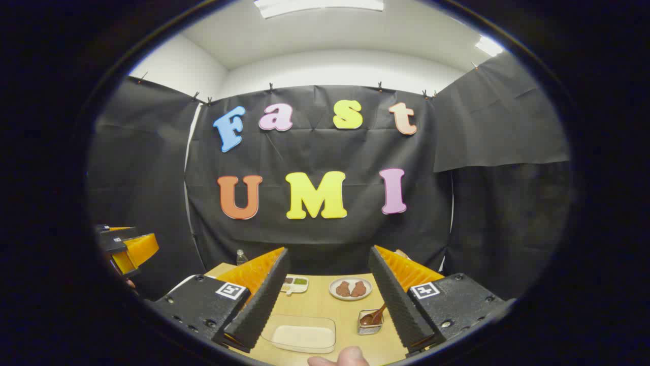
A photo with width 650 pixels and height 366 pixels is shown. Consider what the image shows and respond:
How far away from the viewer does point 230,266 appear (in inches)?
30.48

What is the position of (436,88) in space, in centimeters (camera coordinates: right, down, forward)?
(112.1, -111.8, 107.0)

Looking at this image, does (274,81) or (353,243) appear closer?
(353,243)

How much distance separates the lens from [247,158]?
0.93 meters

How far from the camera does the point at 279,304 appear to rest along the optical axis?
488mm

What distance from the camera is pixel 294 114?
98.0 cm

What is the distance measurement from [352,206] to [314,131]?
57.6cm

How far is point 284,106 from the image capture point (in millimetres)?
971

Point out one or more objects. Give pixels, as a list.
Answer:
- small chopstick holder [369, 324]

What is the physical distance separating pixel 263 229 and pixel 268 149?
557 millimetres

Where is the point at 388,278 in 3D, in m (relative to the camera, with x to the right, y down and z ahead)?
(0.043, 0.073, 0.090)

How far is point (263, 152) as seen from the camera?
94.9 cm

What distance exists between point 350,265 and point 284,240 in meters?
0.44

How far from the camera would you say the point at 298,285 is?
0.65 metres

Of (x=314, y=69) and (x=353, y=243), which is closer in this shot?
(x=353, y=243)

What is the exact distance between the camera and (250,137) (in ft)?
3.08

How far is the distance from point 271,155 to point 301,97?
51.8 centimetres
